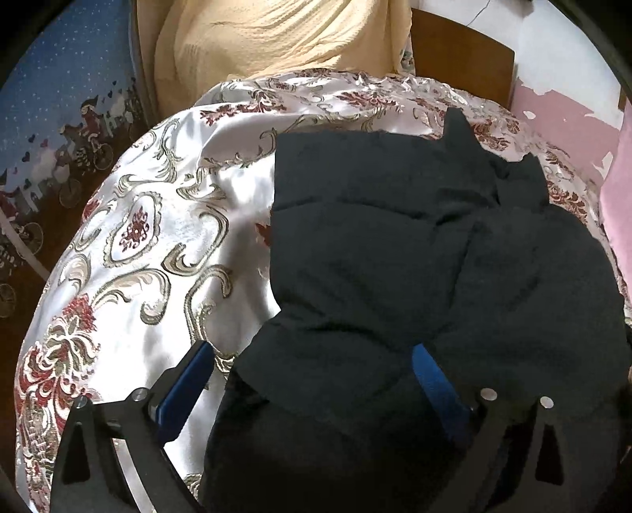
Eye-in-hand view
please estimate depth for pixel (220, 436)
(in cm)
It's 10 cm away.
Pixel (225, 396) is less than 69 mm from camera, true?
no
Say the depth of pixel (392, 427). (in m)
0.10 m from the camera.
